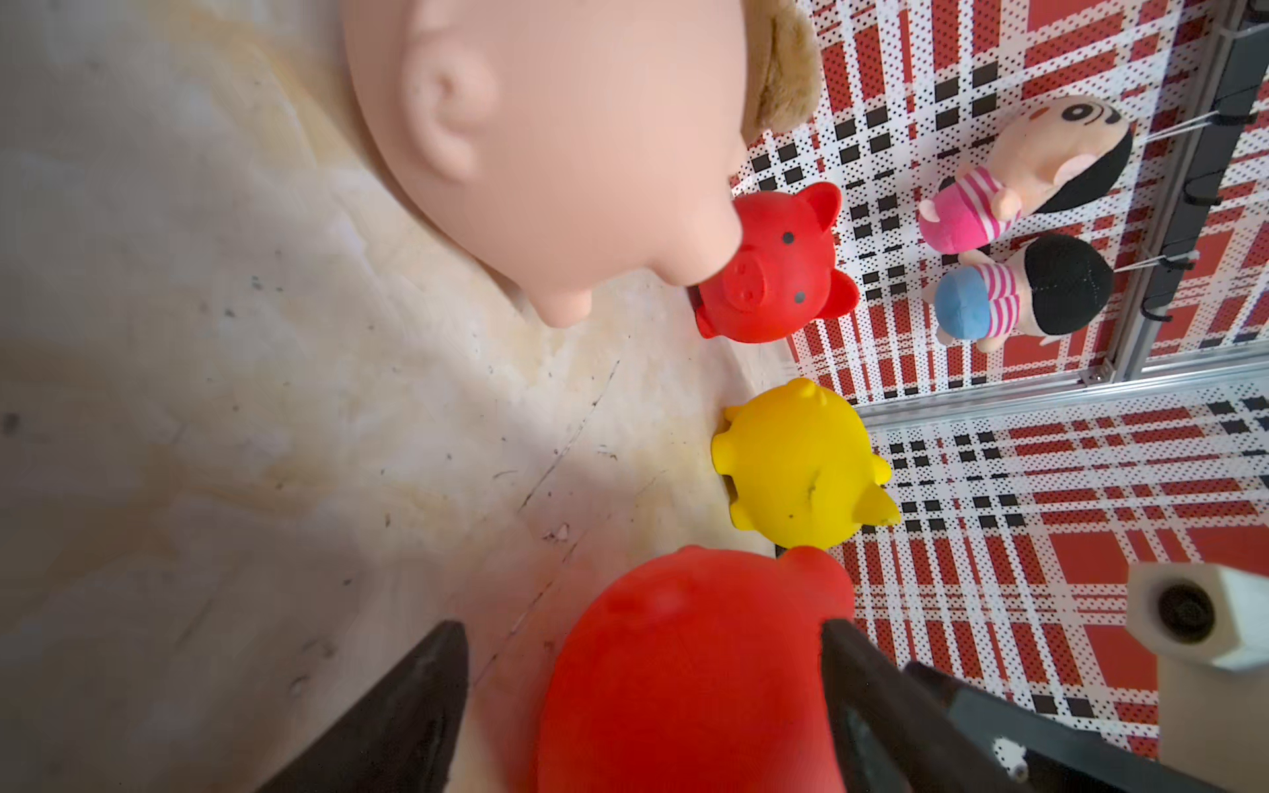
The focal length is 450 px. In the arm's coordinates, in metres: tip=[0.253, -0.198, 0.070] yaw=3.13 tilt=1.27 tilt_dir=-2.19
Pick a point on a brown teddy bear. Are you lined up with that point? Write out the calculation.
Brown teddy bear: at (782, 92)
Going straight down, the gripper lands at: (447, 638)
Gap right in the image ~ 0.092 m
Gap up in the image ~ 0.262 m
Image right, in the arm's axes = (cos(yaw), sin(yaw)) = (cos(3.13), sin(3.13)) = (-1.000, 0.012)
Image up, in the arm's axes = (-sin(yaw), cos(yaw)) = (-0.012, -1.000)
Move = gap right * image right + gap up * image up = 0.092 * (-1.000, 0.012) + 0.262 * (-0.012, -1.000) = (-0.095, -0.261) m
Target = tip + move = (0.253, -0.198) + (-0.095, -0.261) = (0.158, -0.459) m
Distance to move = sqrt((-0.095)**2 + (-0.261)**2) = 0.278 m
Lined up (within 0.02 m)? 0.278 >= 0.02, so no
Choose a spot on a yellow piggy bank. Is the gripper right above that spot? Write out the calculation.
Yellow piggy bank: at (795, 455)
Going straight down, the gripper lands at: (447, 638)
Gap right in the image ~ 0.204 m
Gap up in the image ~ 0.093 m
Image right, in the arm's axes = (cos(yaw), sin(yaw)) = (cos(3.13), sin(3.13)) = (-1.000, 0.012)
Image up, in the arm's axes = (-sin(yaw), cos(yaw)) = (-0.012, -1.000)
Move = gap right * image right + gap up * image up = 0.204 * (-1.000, 0.012) + 0.093 * (-0.012, -1.000) = (-0.205, -0.091) m
Target = tip + move = (0.253, -0.198) + (-0.205, -0.091) = (0.048, -0.289) m
Distance to move = sqrt((-0.205)**2 + (-0.091)**2) = 0.224 m
Lined up (within 0.02 m)? 0.224 >= 0.02, so no
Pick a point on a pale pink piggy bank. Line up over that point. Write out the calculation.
Pale pink piggy bank: at (552, 117)
Going straight down, the gripper lands at: (447, 638)
Gap right in the image ~ -0.051 m (measured parallel to the ground, though from here the point appears right of the landing spot)
Gap up in the image ~ 0.089 m
Image right, in the arm's axes = (cos(yaw), sin(yaw)) = (cos(3.13), sin(3.13)) = (-1.000, 0.012)
Image up, in the arm's axes = (-sin(yaw), cos(yaw)) = (-0.012, -1.000)
Move = gap right * image right + gap up * image up = -0.051 * (-1.000, 0.012) + 0.089 * (-0.012, -1.000) = (0.050, -0.090) m
Target = tip + move = (0.253, -0.198) + (0.050, -0.090) = (0.303, -0.288) m
Distance to move = sqrt(0.050**2 + (-0.090)**2) = 0.103 m
Already lined up (within 0.02 m)? 0.103 >= 0.02, so no
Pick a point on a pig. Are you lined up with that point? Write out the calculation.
Pig: at (782, 285)
Going straight down, the gripper lands at: (447, 638)
Gap right in the image ~ 0.159 m
Gap up in the image ~ 0.187 m
Image right, in the arm's axes = (cos(yaw), sin(yaw)) = (cos(3.13), sin(3.13)) = (-1.000, 0.012)
Image up, in the arm's axes = (-sin(yaw), cos(yaw)) = (-0.012, -1.000)
Move = gap right * image right + gap up * image up = 0.159 * (-1.000, 0.012) + 0.187 * (-0.012, -1.000) = (-0.161, -0.185) m
Target = tip + move = (0.253, -0.198) + (-0.161, -0.185) = (0.092, -0.383) m
Distance to move = sqrt((-0.161)**2 + (-0.185)**2) = 0.245 m
Lined up (within 0.02 m)? 0.245 >= 0.02, so no
